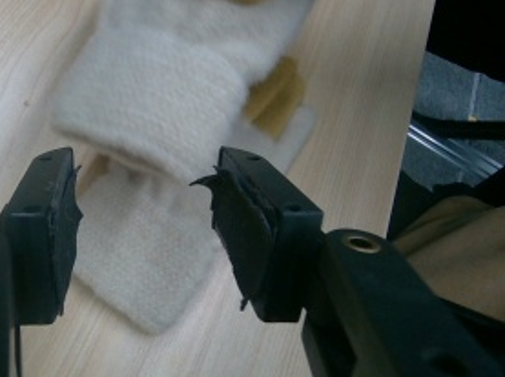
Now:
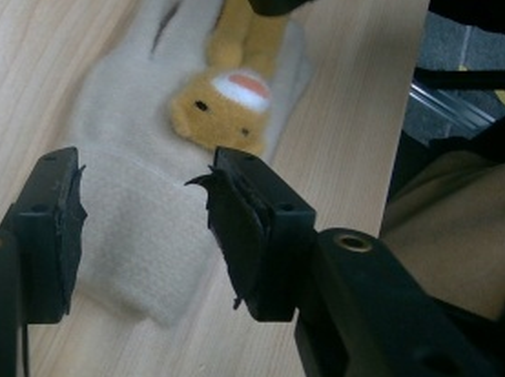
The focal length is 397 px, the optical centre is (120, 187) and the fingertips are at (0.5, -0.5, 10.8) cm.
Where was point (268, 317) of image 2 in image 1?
[275, 319]
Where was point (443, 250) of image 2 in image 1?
[442, 286]
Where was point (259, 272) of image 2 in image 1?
[266, 273]
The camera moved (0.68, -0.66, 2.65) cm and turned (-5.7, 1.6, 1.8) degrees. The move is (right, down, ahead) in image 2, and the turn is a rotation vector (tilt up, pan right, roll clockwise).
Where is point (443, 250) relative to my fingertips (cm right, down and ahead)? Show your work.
Same point in image 1: (442, 286)
Lens distortion: small
Without the rotation = (442, 286) rotated by (5.7, -1.6, -1.8) degrees = (421, 234)
Disparity in x = 421 − 443 = -22 px
Pixels from centre = 421 − 120 = 301 px
Depth = (focal length × move right − pixels from centre × move ahead) / disparity = (397 × 0.68 − 301 × 2.65) / (-22) = (269.96 − 797.65) / (-22) = -527.69 / (-22) = 24.0 cm
Right of the camera ≈ 19.8 cm
Down from the camera ≈ 3.8 cm
From the fingertips = (right, down, depth) − fingertips = (19.8, 3.8, 24.0) − (0.5, -0.5, 10.8) = (19.3, 4.3, 13.2) cm
Between the fingers? no
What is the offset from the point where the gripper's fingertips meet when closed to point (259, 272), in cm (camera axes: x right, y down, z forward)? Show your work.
Same point in image 1: (266, 273)
Lens distortion: small
Without the rotation = (266, 273) rotated by (5.7, -1.6, -1.8) degrees = (253, 227)
Disparity in y = 227 − 272 = -45 px
Pixels from centre = 227 − 187 = 40 px
Depth = (focal length × move down − pixels from centre × move ahead) / disparity = (397 × (-0.66) − 40 × 2.65) / (-45) = (-262.02 − 106) / (-45) = -368.02 / (-45) = 8.2 cm
Right of the camera = (x − centre x) × depth / focal length = (259 − 120) × 8.2 / 397 = 2.9 cm
Down from the camera = (y − centre y) × depth / focal length = (272 − 187) × 8.2 / 397 = 1.8 cm
From the fingertips = (right, down, depth) − fingertips = (2.9, 1.8, 8.2) − (0.5, -0.5, 10.8) = (2.4, 2.3, -2.6) cm
Between the fingers? maybe
